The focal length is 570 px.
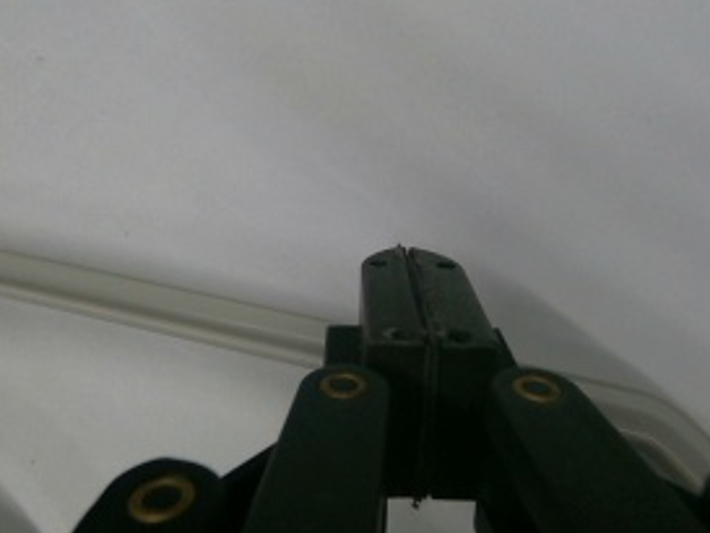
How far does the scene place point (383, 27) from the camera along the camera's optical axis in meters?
0.16

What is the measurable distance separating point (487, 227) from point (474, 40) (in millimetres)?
56

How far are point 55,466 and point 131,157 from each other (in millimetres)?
79

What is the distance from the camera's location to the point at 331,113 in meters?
0.15

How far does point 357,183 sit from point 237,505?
0.10m

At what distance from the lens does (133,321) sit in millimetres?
138

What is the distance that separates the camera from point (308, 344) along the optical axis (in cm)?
13.0

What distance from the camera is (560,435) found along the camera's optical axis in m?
0.07

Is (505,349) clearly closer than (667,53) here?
Yes

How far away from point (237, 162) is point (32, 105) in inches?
2.62

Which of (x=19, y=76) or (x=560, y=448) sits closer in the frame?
(x=560, y=448)

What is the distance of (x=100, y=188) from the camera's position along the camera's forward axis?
0.15m

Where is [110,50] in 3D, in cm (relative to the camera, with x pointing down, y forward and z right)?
(-6.4, 16.5, -7.3)

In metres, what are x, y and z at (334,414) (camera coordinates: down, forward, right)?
(0.018, 0.069, -0.003)

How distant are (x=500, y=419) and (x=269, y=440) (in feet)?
0.22

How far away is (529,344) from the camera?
128mm

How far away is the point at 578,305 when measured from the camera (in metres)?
0.13

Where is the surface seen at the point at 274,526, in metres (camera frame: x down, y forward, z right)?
(0.024, 0.052, -0.007)

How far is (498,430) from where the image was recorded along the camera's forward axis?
0.07m

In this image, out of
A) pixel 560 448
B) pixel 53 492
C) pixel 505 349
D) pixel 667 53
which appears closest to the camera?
pixel 560 448

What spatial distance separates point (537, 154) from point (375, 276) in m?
0.07

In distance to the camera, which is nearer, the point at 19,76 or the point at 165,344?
the point at 165,344

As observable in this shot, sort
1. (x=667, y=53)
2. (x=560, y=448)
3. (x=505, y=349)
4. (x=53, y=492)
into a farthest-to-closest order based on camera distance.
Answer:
(x=667, y=53)
(x=53, y=492)
(x=505, y=349)
(x=560, y=448)
